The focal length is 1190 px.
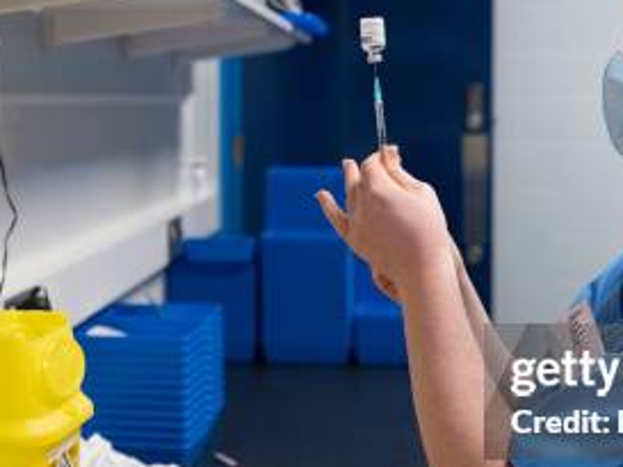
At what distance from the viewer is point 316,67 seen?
438 centimetres

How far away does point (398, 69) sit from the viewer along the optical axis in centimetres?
432

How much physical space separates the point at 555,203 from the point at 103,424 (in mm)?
2674

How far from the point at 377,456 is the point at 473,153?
7.66ft

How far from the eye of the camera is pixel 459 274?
1.33 meters

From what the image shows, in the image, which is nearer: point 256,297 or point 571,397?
point 571,397

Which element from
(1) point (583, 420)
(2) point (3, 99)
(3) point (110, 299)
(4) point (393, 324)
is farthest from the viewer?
(4) point (393, 324)

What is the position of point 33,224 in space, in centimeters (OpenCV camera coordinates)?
(-49, -2, 211)

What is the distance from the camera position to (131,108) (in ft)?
9.21

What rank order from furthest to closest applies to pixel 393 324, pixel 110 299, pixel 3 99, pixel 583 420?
pixel 393 324, pixel 110 299, pixel 3 99, pixel 583 420

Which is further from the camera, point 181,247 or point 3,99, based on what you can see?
point 181,247

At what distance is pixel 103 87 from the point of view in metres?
2.54

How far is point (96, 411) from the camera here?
1.98 metres

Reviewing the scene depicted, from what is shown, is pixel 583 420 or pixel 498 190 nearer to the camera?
pixel 583 420

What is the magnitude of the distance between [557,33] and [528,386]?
3.24 meters

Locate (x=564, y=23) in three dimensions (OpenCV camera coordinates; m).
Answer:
(0.92, -0.76, 4.27)

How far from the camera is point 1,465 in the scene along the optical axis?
3.62ft

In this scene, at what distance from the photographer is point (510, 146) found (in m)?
4.33

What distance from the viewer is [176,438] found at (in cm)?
198

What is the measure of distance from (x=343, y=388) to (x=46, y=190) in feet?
2.97

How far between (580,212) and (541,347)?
9.68 feet

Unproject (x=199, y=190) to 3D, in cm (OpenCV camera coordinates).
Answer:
(-35, -13, 370)

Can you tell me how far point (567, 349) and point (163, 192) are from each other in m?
2.00
